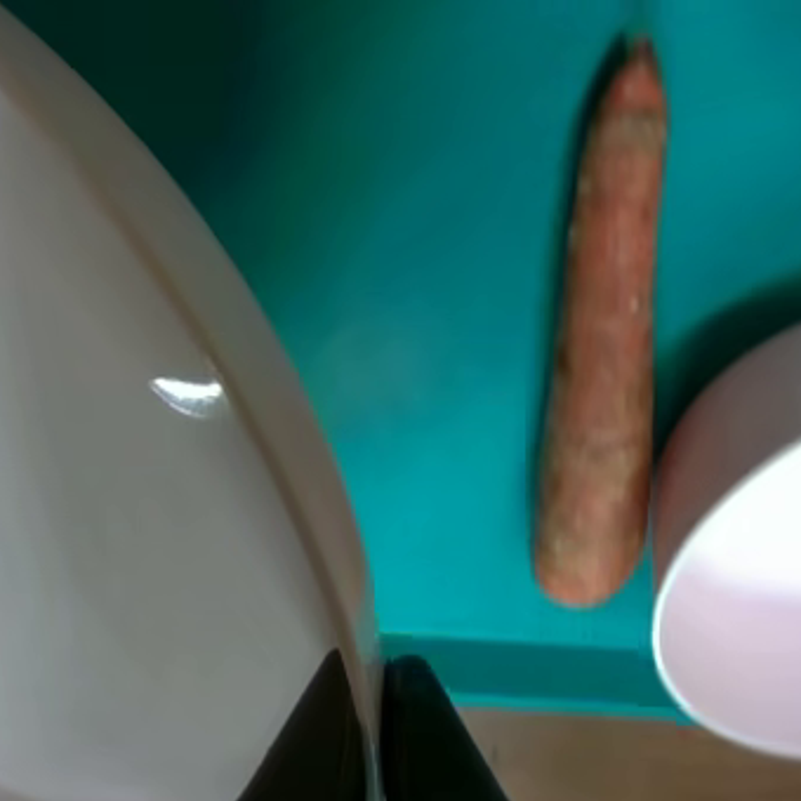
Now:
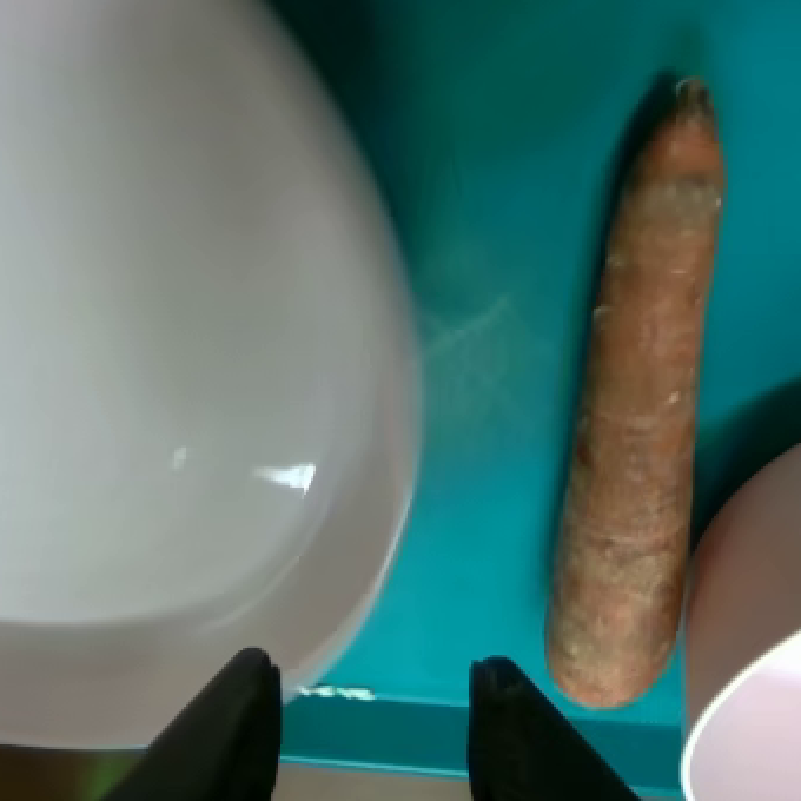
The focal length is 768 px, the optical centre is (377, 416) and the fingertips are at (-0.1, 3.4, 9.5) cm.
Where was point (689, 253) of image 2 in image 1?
[642, 175]
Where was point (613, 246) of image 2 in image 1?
[582, 175]
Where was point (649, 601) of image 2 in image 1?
[620, 493]
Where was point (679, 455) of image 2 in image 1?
[641, 359]
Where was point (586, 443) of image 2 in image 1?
[565, 351]
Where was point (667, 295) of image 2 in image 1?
[627, 212]
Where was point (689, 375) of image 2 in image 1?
[646, 285]
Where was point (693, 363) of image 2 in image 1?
[649, 276]
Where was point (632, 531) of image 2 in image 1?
[604, 427]
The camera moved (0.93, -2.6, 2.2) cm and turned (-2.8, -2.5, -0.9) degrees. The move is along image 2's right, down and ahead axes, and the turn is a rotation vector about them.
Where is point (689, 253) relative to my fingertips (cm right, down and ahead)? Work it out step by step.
In image 1: (642, 175)
Lens distortion: small
Without the rotation = (642, 175) rotated by (2.8, 2.5, 0.9) degrees = (689, 133)
Shift in y = 133 - 253 = -120 px
Pixels from centre = 133 - 416 = -283 px
Depth = (focal length × move down - pixels from centre × move ahead) / shift = (768 × (-2.6) - (-283) × 2.2) / (-120) = (-1996.8 - (-622.6)) / (-120) = -1374.2 / (-120) = 11.5 cm
Right of the camera = (x - centre x) × depth / focal length = (689 - 377) × 11.5 / 768 = 4.7 cm
Down from the camera = (y - centre y) × depth / focal length = (253 - 416) × 11.5 / 768 = -2.4 cm
From the fingertips = (right, down, depth) - fingertips = (4.7, -2.4, 11.5) - (-0.1, 3.4, 9.5) = (4.8, -5.8, 2.0) cm
Is that point where the fingertips would close? no
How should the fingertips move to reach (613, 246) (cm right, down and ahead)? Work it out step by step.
In image 1: (582, 175)
Lens distortion: small
Without the rotation = (582, 175) rotated by (2.8, 2.5, 0.9) degrees = (626, 133)
Shift in y = 133 - 246 = -113 px
Pixels from centre = 133 - 416 = -283 px
Depth = (focal length × move down - pixels from centre × move ahead) / shift = (768 × (-2.6) - (-283) × 2.2) / (-113) = (-1996.8 - (-622.6)) / (-113) = -1374.2 / (-113) = 12.2 cm
Right of the camera = (x - centre x) × depth / focal length = (613 - 377) × 12.2 / 768 = 3.7 cm
Down from the camera = (y - centre y) × depth / focal length = (246 - 416) × 12.2 / 768 = -2.7 cm
From the fingertips = (right, down, depth) - fingertips = (3.7, -2.7, 12.2) - (-0.1, 3.4, 9.5) = (3.8, -6.1, 2.7) cm
Is that point where the fingertips would close? no
